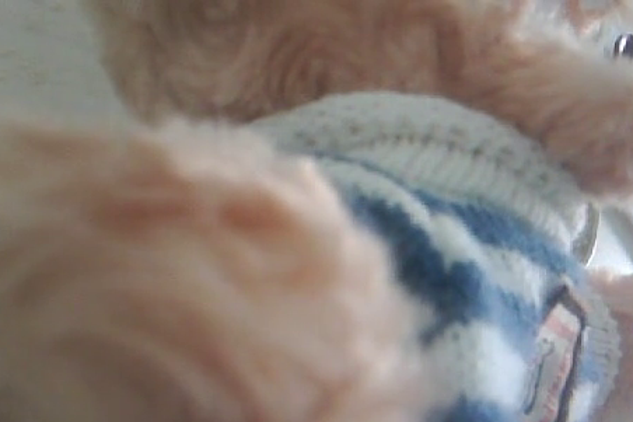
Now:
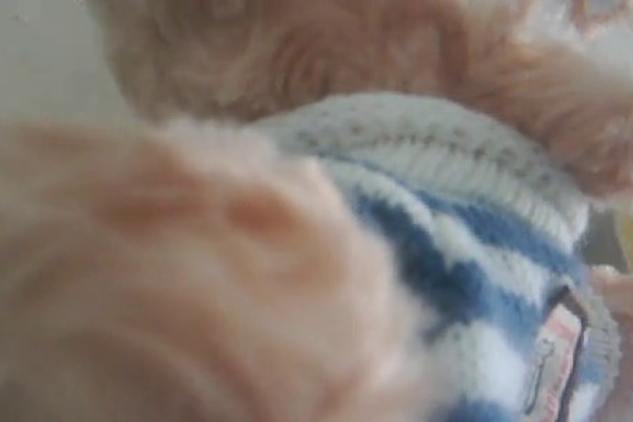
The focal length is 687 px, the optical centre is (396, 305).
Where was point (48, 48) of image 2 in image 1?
out of view
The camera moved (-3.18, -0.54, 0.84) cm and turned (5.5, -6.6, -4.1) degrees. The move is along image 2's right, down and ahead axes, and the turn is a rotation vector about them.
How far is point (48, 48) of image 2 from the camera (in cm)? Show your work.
In image 1: out of view, so can't triangulate
Depth by eye ≈ 21.9 cm
